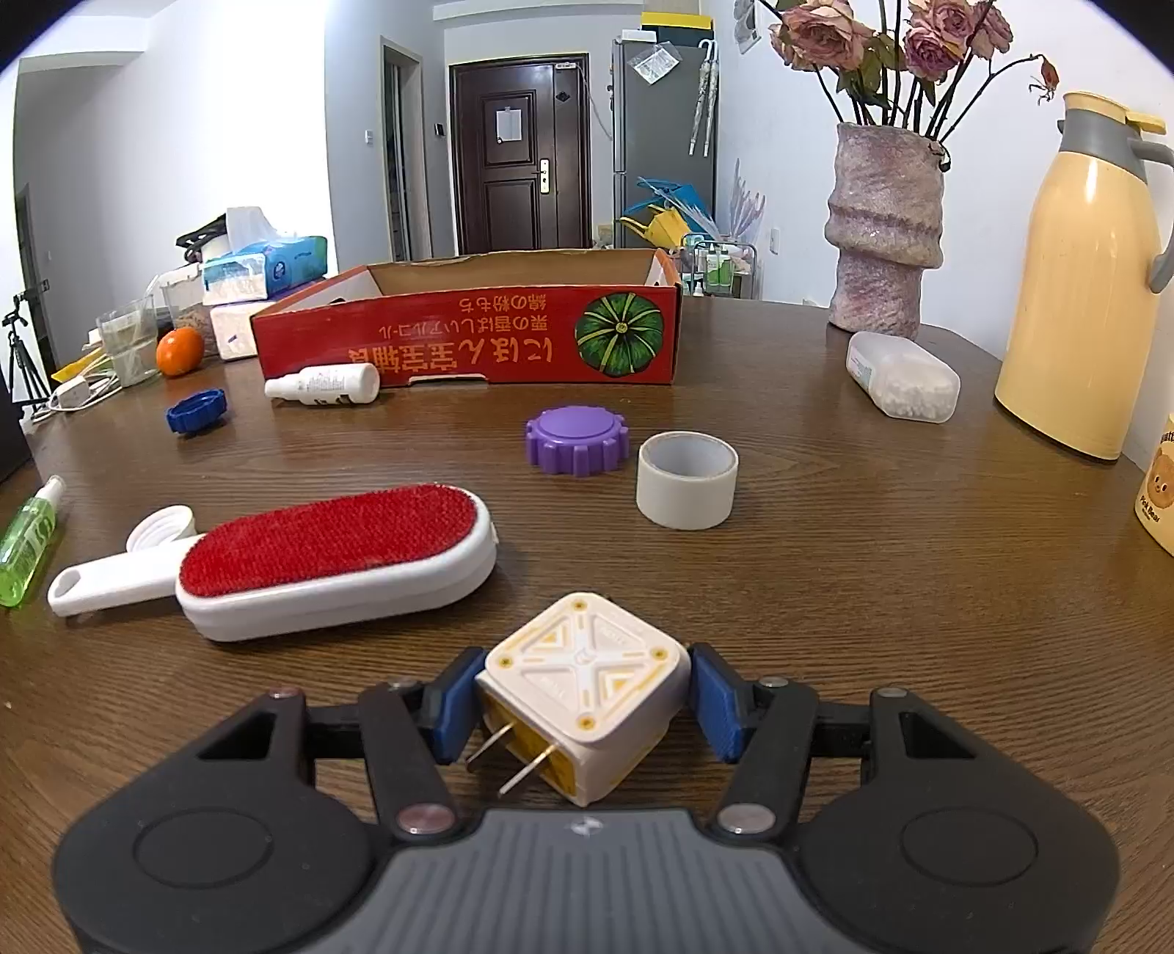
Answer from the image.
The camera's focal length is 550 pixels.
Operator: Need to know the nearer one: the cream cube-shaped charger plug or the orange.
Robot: The cream cube-shaped charger plug sits closer.
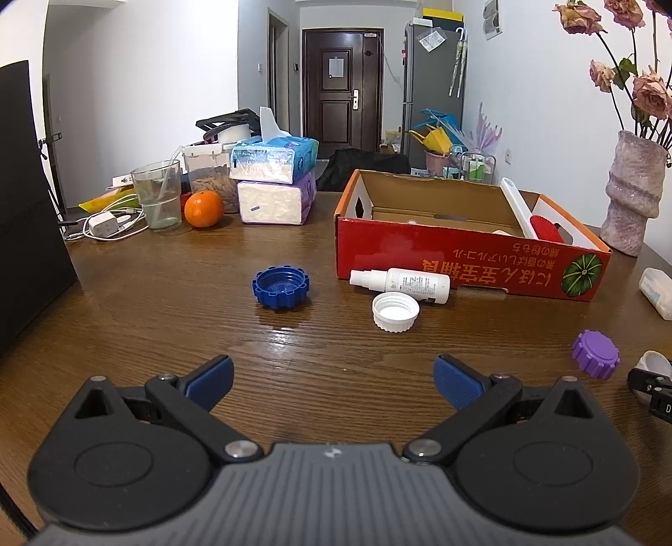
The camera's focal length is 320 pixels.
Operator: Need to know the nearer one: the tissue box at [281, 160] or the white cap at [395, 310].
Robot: The white cap sits closer.
